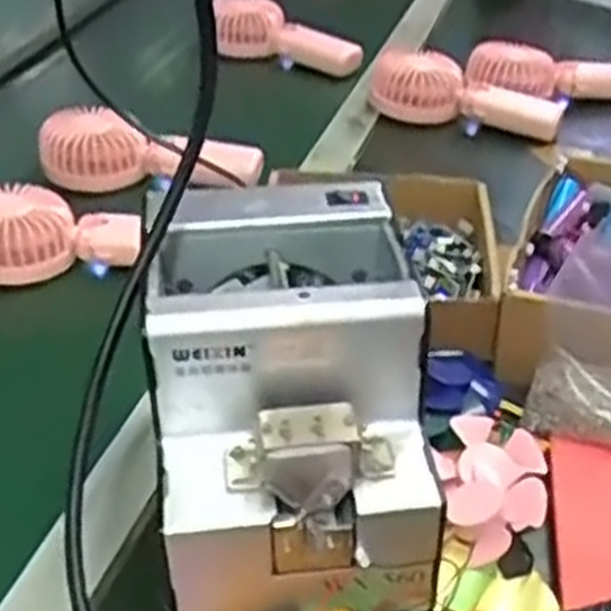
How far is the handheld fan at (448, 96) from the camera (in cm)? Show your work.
Opposite edges: (370, 81), (564, 107)
Physical size ≈ 18.4 cm
Apparent size = √((564 - 370)² + (107 - 81)²) = 196 px
Focal length ≈ 990 px
Distance = focal length · physical size / apparent size = 990 · 18.4 / 196 = 92.9 cm
